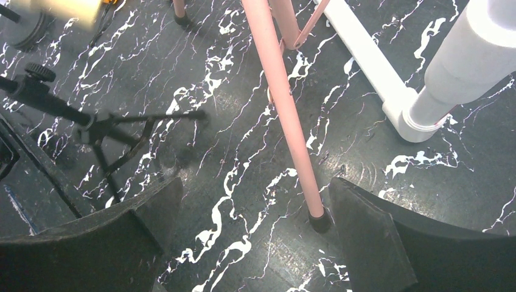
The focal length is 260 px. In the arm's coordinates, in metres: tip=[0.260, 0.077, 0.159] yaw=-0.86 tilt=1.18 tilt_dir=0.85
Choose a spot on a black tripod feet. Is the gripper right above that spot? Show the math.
Black tripod feet: at (321, 223)
Spot straight below the gripper: (298, 202)
Error right in the picture: about 0.024 m
Error up in the picture: about -0.023 m
Picture right, in the arm's axes = (cos(yaw), sin(yaw)) = (cos(-0.86), sin(-0.86)) = (0.652, -0.758)
Picture up, in the arm's axes = (-sin(yaw), cos(yaw)) = (0.758, 0.652)
Move = error right * picture right + error up * picture up = 0.024 * (0.652, -0.758) + (-0.023) * (0.758, 0.652) = (-0.002, -0.033) m
Goal = tip + move = (0.260, 0.077) + (-0.002, -0.033) = (0.258, 0.044) m
Distance to move = sqrt((-0.002)^2 + (-0.033)^2) = 0.033 m
Lined up (within 0.02 m)? 0.033 >= 0.02, so no
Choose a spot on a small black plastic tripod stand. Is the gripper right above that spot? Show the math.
Small black plastic tripod stand: at (25, 88)
Spot straight below the gripper: (298, 202)
Error right in the picture: about -0.197 m
Error up in the picture: about 0.087 m
Picture right, in the arm's axes = (cos(yaw), sin(yaw)) = (cos(-0.86), sin(-0.86)) = (0.652, -0.758)
Picture up, in the arm's axes = (-sin(yaw), cos(yaw)) = (0.758, 0.652)
Move = error right * picture right + error up * picture up = -0.197 * (0.652, -0.758) + 0.087 * (0.758, 0.652) = (-0.062, 0.206) m
Goal = tip + move = (0.260, 0.077) + (-0.062, 0.206) = (0.198, 0.283) m
Distance to move = sqrt((-0.062)^2 + 0.206^2) = 0.215 m
Lined up (within 0.02 m)? 0.215 >= 0.02, so no
